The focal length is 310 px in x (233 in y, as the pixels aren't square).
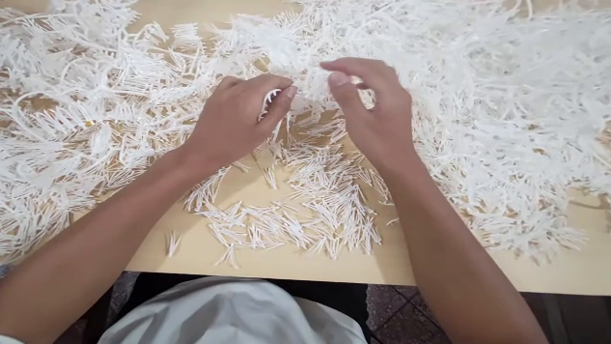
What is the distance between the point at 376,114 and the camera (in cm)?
28.1

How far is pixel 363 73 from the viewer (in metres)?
0.278

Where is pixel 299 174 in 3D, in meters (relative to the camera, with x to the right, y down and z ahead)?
(-0.008, 0.004, 0.344)

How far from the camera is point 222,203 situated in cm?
31.4

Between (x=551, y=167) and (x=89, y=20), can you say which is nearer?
(x=89, y=20)

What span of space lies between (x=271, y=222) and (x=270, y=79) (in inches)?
7.33

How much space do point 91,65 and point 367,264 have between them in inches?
15.49

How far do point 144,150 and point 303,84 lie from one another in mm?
203

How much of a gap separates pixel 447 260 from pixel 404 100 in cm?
19.2

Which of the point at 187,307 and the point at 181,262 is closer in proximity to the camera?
the point at 181,262

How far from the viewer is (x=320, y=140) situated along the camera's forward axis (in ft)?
1.187

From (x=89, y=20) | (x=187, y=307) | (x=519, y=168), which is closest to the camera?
(x=89, y=20)

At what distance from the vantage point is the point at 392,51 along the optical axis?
1.341 feet

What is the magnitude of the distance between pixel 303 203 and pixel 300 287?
0.663ft

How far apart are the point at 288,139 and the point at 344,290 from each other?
322 millimetres

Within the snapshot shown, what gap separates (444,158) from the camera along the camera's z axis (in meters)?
0.398

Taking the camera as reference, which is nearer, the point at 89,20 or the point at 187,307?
the point at 89,20

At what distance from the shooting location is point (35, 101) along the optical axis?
0.929 ft

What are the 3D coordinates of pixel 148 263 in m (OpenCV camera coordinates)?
(-0.151, 0.118, 0.281)

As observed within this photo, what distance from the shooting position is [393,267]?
353 mm

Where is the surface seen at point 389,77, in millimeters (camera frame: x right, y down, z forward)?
(74, -115, 290)

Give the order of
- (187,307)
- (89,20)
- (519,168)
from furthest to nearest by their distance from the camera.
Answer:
(519,168)
(187,307)
(89,20)

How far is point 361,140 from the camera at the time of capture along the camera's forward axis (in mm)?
292
